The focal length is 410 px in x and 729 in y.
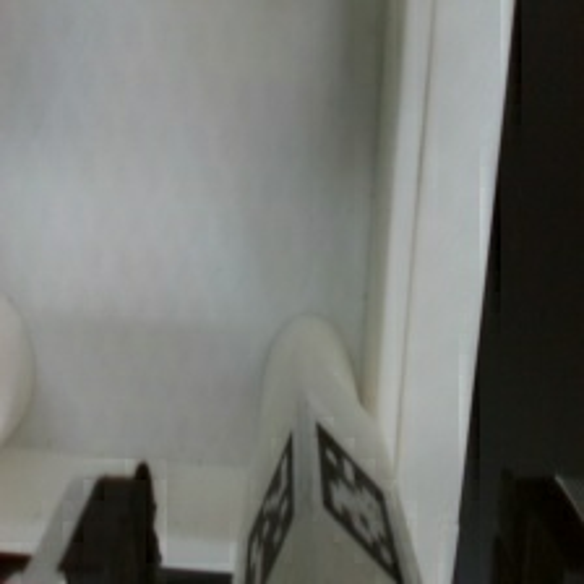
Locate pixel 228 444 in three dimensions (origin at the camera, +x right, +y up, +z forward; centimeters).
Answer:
(-2.6, -3.3, 15.6)

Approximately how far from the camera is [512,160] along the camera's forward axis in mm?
141

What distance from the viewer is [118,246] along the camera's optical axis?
14.3cm

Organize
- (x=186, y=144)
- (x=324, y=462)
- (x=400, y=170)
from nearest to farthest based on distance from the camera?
(x=324, y=462) < (x=400, y=170) < (x=186, y=144)

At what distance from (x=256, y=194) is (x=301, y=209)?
0.016m

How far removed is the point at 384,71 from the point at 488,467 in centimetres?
9.6

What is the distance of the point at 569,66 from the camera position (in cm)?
13.7

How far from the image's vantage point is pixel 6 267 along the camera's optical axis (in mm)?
143

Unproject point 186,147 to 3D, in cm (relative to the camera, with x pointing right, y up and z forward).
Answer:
(-3.7, 2.6, 13.8)

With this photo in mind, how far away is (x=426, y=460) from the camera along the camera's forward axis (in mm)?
128

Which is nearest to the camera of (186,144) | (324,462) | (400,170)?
(324,462)

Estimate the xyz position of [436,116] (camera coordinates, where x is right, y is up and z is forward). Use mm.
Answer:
(38, 26, 112)

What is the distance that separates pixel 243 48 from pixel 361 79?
0.127 feet

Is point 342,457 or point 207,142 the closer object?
point 342,457

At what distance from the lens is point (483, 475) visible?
16.2cm

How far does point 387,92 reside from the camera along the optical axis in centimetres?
12.8

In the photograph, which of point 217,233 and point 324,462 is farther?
point 217,233

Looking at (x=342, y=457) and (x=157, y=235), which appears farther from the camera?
(x=157, y=235)

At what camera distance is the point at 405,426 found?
4.99 inches

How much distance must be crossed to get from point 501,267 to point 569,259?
0.025 m

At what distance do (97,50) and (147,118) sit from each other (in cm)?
1.9

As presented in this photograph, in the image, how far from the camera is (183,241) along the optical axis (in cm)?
14.3

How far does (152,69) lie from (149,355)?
5.7cm
